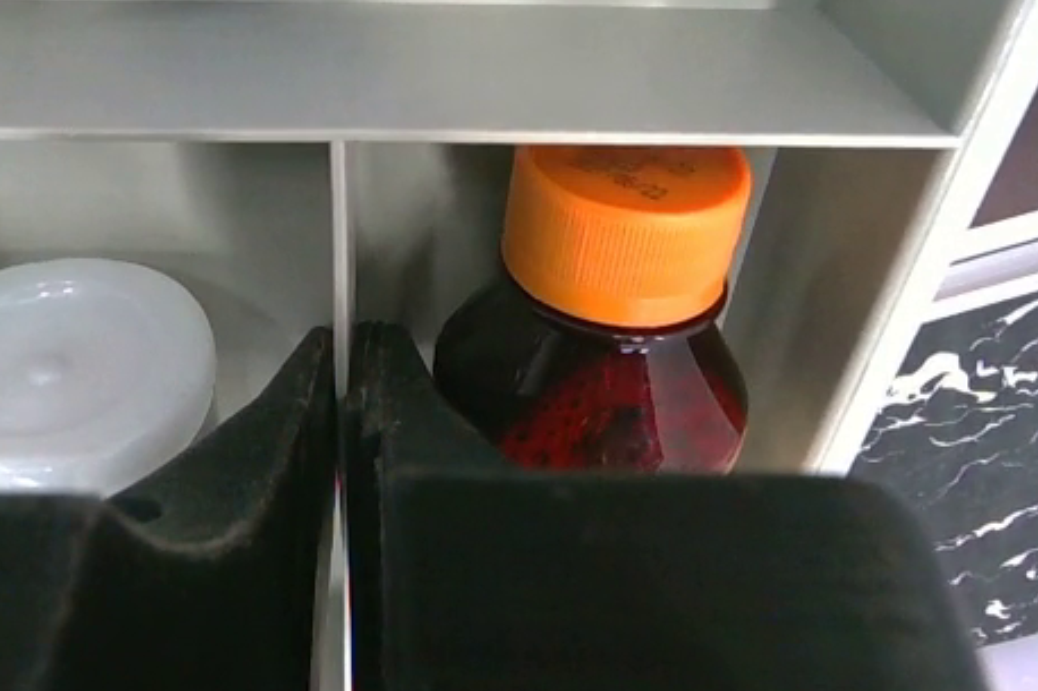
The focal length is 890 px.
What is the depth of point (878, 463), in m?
0.413
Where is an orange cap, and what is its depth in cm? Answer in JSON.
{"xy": [619, 236], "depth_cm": 10.1}
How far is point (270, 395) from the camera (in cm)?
10.4
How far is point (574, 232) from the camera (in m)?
0.104
